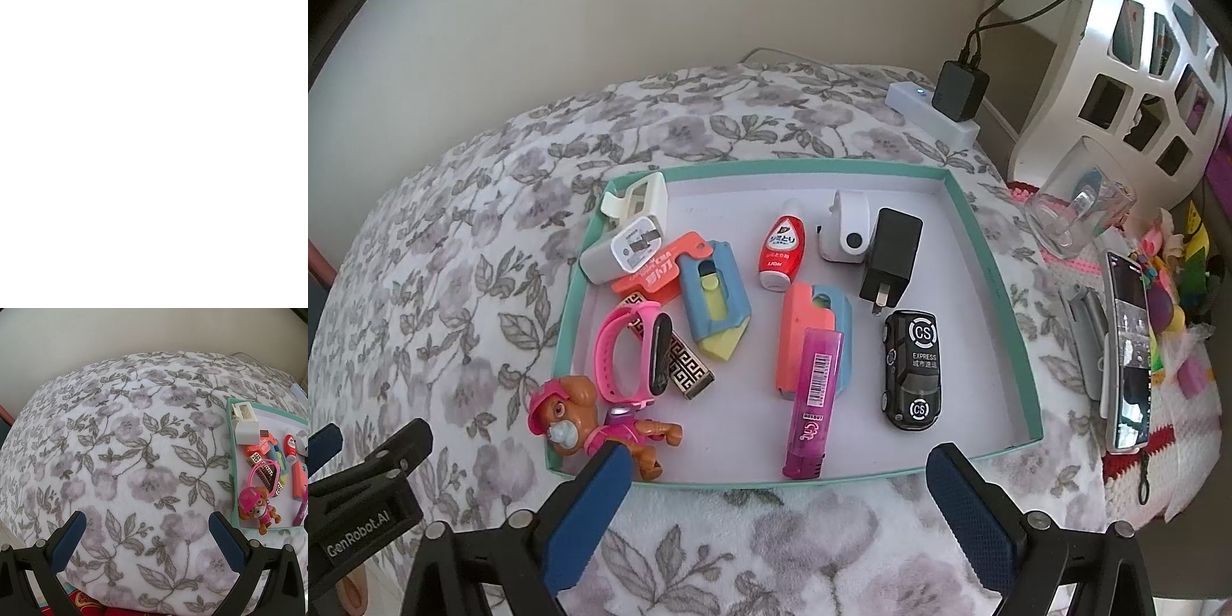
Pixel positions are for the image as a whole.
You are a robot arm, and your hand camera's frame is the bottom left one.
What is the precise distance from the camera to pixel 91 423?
0.308 m

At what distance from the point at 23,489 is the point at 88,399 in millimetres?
303

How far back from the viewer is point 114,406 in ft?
1.042

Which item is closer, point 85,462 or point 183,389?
point 85,462

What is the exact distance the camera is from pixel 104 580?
0.524 feet

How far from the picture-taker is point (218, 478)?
210 millimetres

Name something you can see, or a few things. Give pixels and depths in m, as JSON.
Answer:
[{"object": "flowered blanket", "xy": [123, 454], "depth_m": 0.255}]

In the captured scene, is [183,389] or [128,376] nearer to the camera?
[183,389]

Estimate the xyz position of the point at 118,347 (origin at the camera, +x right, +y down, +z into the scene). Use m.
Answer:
(-0.132, -0.467, 0.443)

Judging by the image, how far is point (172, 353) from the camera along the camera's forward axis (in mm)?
404

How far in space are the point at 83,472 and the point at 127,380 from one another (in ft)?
0.909

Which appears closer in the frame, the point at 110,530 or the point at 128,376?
the point at 110,530

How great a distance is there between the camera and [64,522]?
0.699 ft

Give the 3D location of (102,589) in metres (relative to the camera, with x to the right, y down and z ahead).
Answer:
(-0.080, 0.201, 0.152)

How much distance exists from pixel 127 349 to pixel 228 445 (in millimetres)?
529

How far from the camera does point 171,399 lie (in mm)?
295

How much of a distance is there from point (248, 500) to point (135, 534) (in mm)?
160

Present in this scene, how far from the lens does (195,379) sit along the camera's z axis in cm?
31.8
